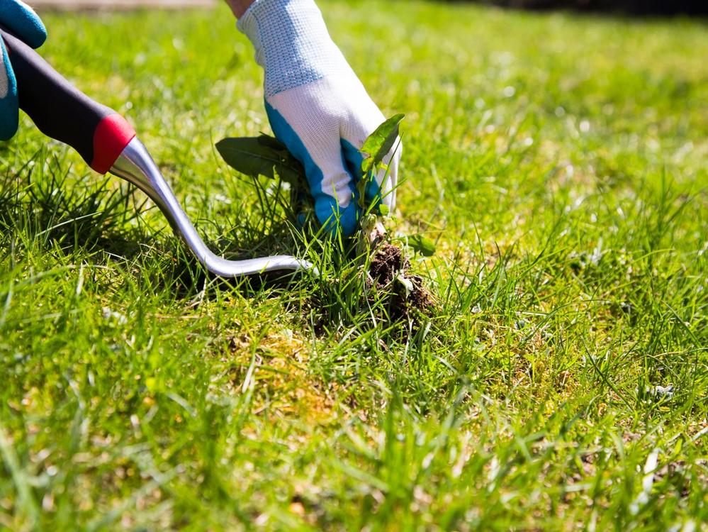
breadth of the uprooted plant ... 12.7 cm
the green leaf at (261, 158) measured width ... 3.9 cm
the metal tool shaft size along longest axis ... 18.9 cm
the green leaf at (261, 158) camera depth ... 101.4 cm
